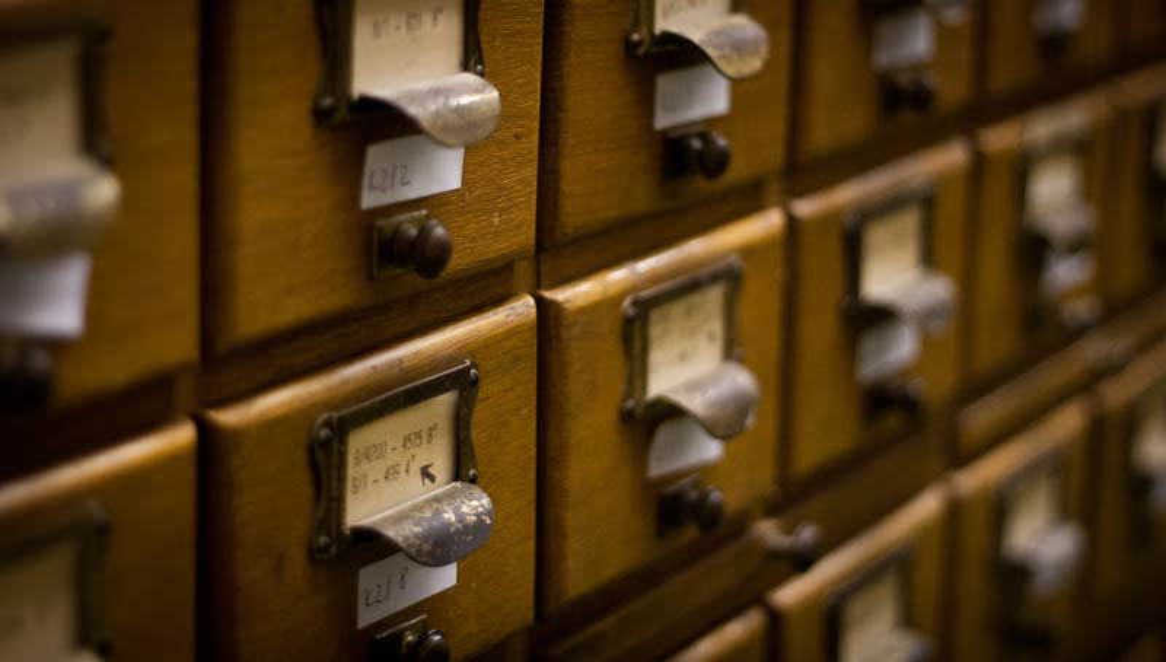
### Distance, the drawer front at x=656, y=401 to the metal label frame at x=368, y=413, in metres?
about 0.158 metres

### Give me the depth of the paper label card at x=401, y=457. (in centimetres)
about 88.8 centimetres

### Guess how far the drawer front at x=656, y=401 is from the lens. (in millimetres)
about 990 millimetres

